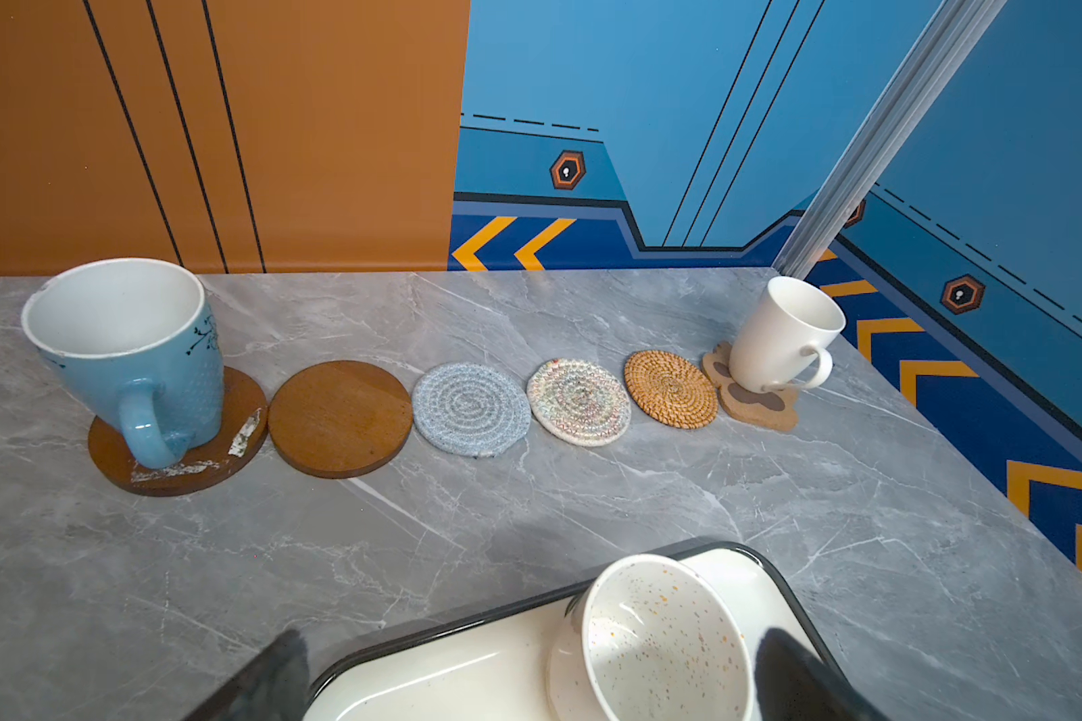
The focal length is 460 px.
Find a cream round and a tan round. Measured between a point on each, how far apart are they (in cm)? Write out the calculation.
Cream round: at (579, 401), depth ~ 45.0 cm
Tan round: at (670, 389), depth ~ 49.3 cm
Difference across the image ~ 10.4 cm
Depth difference = 49.3 - 45.0 = 4.3 cm
Distance = sqrt(difference across the image**2 + depth difference**2) = sqrt(10.4**2 + 4.3**2) = 11.3 cm
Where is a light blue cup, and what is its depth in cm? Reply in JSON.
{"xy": [133, 352], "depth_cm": 24.2}
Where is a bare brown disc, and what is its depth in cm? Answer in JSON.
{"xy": [339, 417], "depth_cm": 37.0}
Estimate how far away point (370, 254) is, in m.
0.531
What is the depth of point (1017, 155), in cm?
53.1
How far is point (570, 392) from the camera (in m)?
0.454
